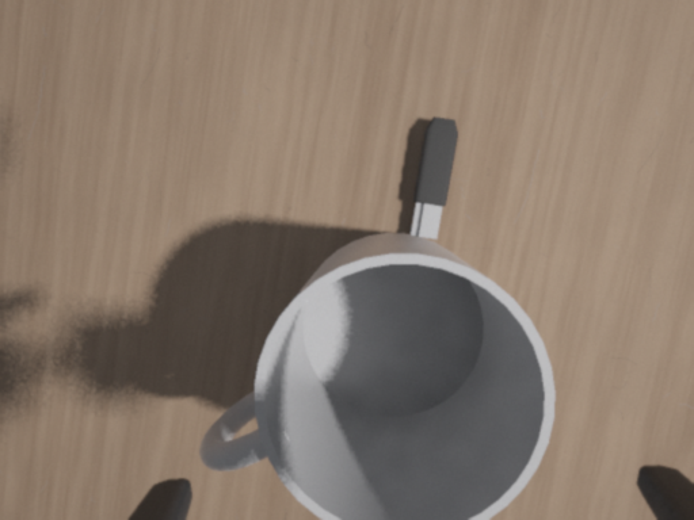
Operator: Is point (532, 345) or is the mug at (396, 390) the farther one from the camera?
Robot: The mug at (396, 390)
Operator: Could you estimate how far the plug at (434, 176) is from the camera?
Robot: Roughly 25.6 cm
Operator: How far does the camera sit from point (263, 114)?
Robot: Roughly 26.9 cm
